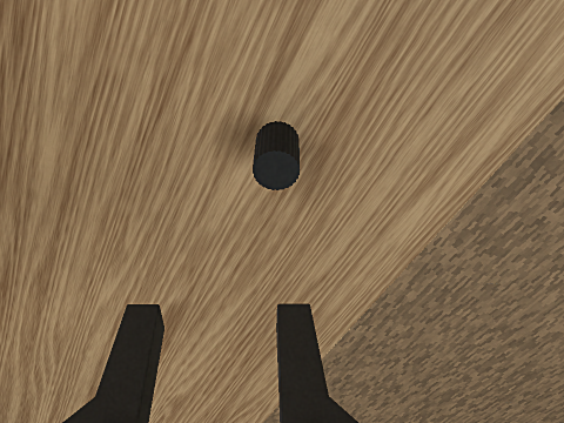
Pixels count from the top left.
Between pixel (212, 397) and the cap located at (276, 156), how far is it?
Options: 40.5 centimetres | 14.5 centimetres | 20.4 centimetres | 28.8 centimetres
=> 20.4 centimetres
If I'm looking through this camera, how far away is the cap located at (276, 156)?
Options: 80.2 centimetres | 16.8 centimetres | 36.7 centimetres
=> 16.8 centimetres
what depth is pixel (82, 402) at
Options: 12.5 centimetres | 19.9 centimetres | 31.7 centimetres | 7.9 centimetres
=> 31.7 centimetres
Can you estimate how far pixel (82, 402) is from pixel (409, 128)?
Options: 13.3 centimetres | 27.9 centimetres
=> 27.9 centimetres
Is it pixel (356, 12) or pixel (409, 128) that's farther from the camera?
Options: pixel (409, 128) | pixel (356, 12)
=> pixel (409, 128)
